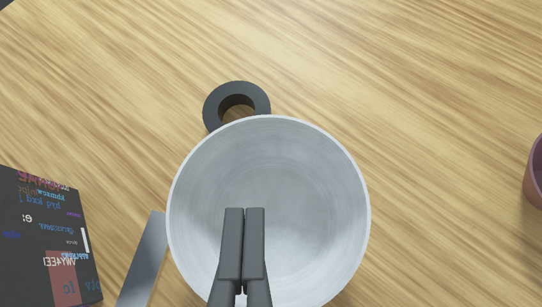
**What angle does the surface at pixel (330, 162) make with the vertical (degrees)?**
14

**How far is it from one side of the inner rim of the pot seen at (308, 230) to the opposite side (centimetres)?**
11.7

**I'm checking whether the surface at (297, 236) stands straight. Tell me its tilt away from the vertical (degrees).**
90

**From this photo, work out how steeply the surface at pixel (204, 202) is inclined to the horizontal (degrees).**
72

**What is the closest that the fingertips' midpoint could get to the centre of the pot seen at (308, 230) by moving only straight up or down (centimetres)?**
1.3

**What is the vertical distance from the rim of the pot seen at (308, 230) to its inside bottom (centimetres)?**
6.0

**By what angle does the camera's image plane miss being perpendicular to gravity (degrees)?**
20

